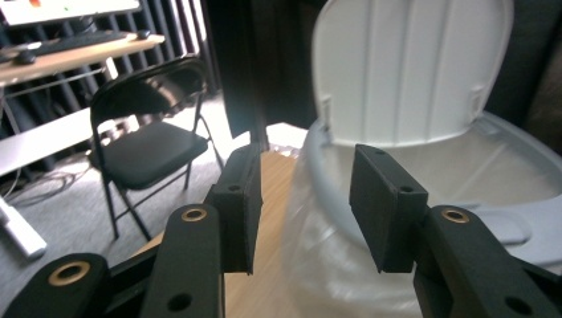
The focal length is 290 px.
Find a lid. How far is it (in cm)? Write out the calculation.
Position in the image: (408, 54)
Edges: (313, 73), (496, 73)
Span in the image = 496 - 313 = 183 px
Physical span ≈ 16.9 cm
Distance = focal length × physical span / span in the image = 290 × 16.9 / 183 = 26.8 cm
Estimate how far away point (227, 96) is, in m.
1.519
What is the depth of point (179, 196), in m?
1.516
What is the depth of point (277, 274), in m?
0.429
